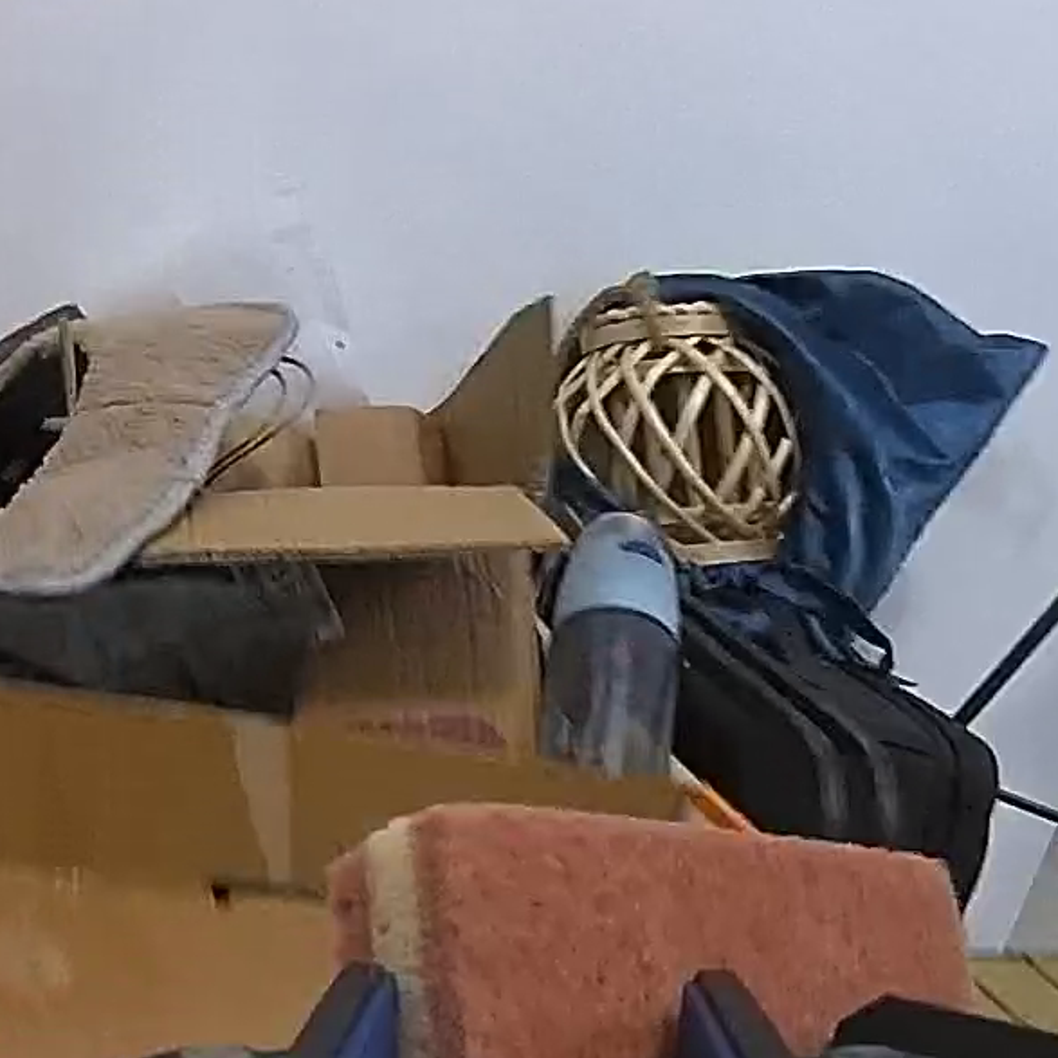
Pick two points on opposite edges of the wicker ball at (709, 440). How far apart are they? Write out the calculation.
Physical size ≈ 21.4 cm
Opposite edges: (577, 322), (789, 512)
Size in pixels = √((789 - 577)² + (512 - 322)²) = 285 px
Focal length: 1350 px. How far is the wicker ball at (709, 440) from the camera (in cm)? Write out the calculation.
Depth = focal length · physical size / size in pixels = 1350 · 21.4 / 285 = 101.4 cm
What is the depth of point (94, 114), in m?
0.870
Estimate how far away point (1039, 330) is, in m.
1.256
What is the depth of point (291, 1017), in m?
0.421
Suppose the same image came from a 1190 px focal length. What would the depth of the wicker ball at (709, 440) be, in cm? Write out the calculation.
Depth = focal length · physical size / size in pixels = 1190 · 21.4 / 285 = 89.4 cm
